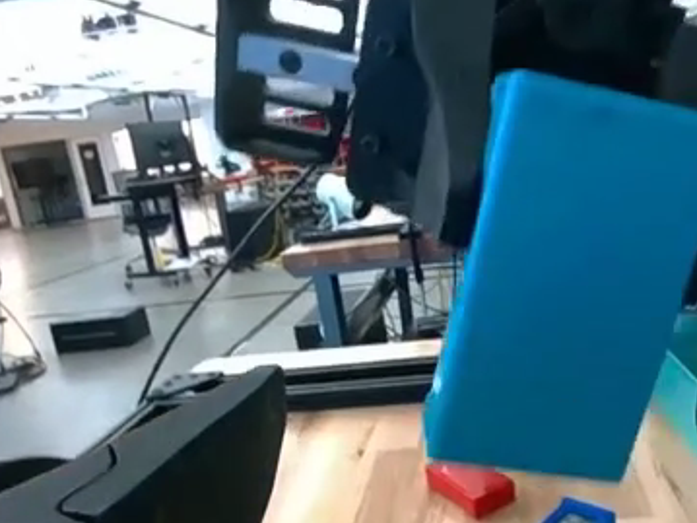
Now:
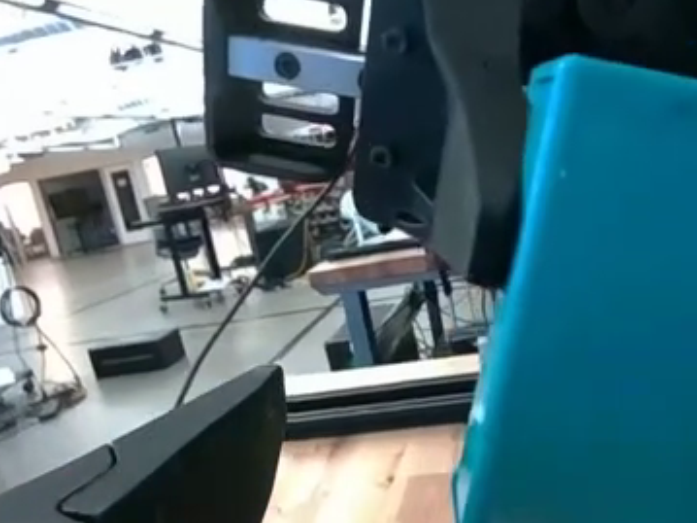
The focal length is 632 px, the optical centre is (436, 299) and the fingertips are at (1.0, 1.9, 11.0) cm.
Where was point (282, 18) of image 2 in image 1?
[286, 19]
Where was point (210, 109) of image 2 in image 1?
[219, 99]
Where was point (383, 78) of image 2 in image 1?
[374, 77]
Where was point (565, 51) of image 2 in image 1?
[519, 65]
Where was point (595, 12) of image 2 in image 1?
[558, 27]
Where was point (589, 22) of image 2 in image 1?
[554, 35]
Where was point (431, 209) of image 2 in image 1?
[412, 189]
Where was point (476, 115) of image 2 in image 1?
[451, 113]
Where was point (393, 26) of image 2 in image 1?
[384, 32]
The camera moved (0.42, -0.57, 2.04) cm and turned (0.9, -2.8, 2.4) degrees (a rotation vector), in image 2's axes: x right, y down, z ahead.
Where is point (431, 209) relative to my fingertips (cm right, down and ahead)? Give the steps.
In image 1: (412, 189)
Lens distortion: small
Without the rotation = (412, 189) rotated by (-0.9, 2.8, -2.4) degrees = (439, 200)
Disparity in y = 200 - 209 = -9 px, too small to triangulate
Depth by eye ≈ 13.7 cm
Right of the camera = (x - centre x) * depth / focal length = (431 - 436) * 13.7 / 632 = -0.1 cm
Down from the camera = (y - centre y) * depth / focal length = (209 - 299) * 13.7 / 632 = -2.0 cm
Offset = (right, down, depth) - fingertips = (-0.1, -2.0, 13.7) - (1.0, 1.9, 11.0) = (-1.1, -3.9, 2.7) cm
Would closing now pinch that exact spot? no
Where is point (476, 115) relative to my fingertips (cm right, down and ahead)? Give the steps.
In image 1: (451, 113)
Lens distortion: small
Without the rotation = (451, 113) rotated by (-0.9, 2.8, -2.4) degrees = (474, 122)
Disparity in y = 122 - 115 = 7 px, too small to triangulate
Depth by eye ≈ 9.2 cm
Right of the camera = (x - centre x) * depth / focal length = (476 - 436) * 9.2 / 632 = 0.6 cm
Down from the camera = (y - centre y) * depth / focal length = (115 - 299) * 9.2 / 632 = -2.7 cm
Offset = (right, down, depth) - fingertips = (0.6, -2.7, 9.2) - (1.0, 1.9, 11.0) = (-0.4, -4.6, -1.8) cm
Would closing now pinch that exact spot? no
